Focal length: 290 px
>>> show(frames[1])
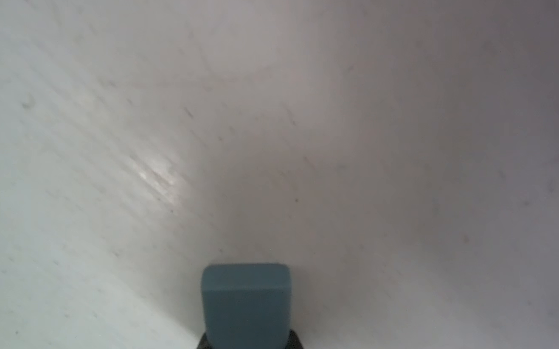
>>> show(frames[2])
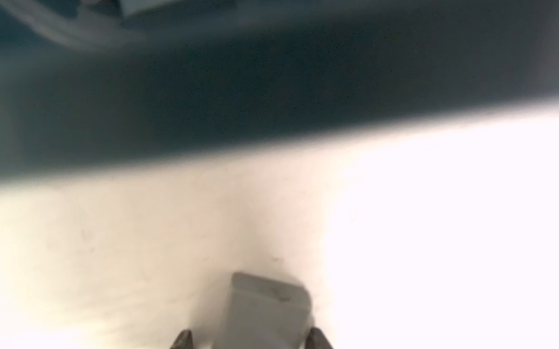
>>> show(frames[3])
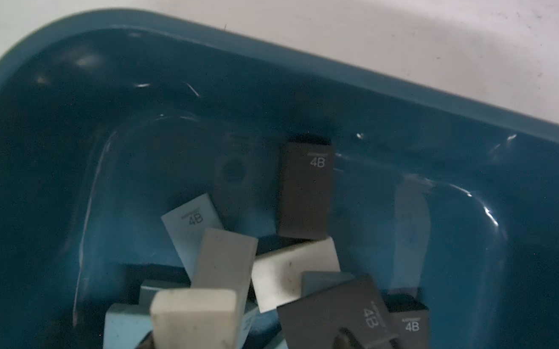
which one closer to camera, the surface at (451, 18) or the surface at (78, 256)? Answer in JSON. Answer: {"estimate": "surface at (78, 256)"}
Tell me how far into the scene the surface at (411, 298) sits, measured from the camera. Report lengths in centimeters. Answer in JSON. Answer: {"estimate_cm": 16.2}
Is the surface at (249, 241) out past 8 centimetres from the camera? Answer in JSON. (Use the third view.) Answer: {"estimate": true}
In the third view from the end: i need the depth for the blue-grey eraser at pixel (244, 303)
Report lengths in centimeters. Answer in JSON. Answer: {"estimate_cm": 7.8}
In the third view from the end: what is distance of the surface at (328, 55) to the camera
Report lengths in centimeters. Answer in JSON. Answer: {"estimate_cm": 6.5}
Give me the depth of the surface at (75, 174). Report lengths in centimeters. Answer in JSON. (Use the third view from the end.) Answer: {"estimate_cm": 6.9}
